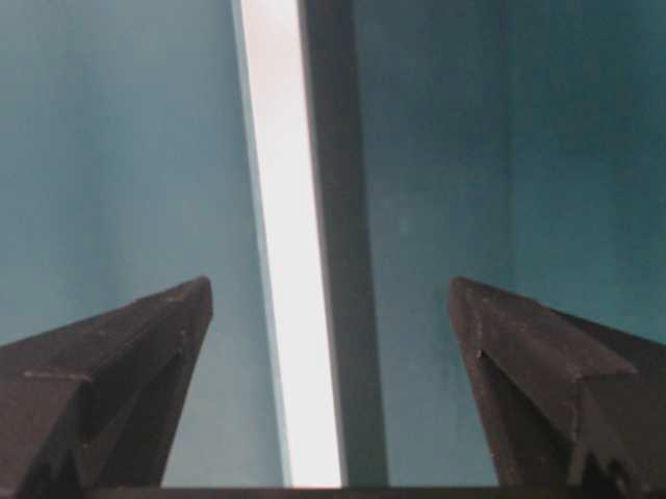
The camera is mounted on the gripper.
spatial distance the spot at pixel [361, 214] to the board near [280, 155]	3.5 centimeters.
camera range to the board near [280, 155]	23.5 centimeters.
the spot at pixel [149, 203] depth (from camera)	23.9 centimeters.
